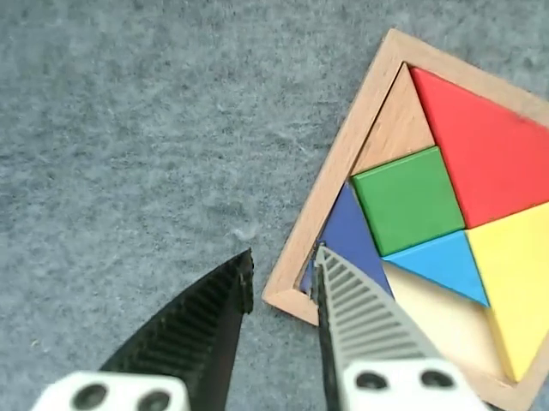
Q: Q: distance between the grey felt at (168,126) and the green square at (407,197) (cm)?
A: 10.2 cm
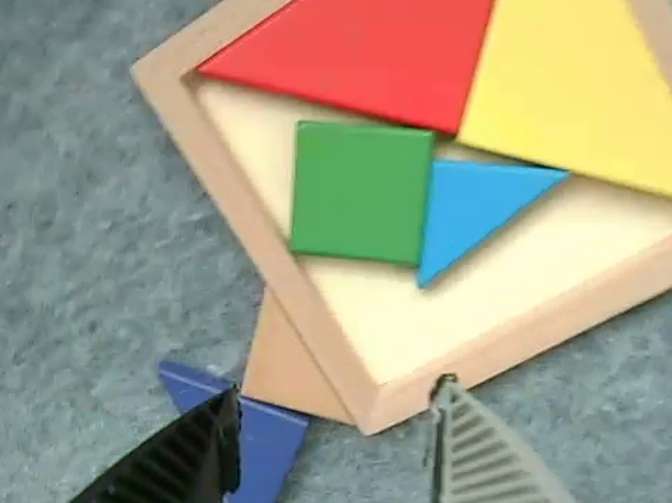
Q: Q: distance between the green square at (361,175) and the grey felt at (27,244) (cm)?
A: 10.0 cm
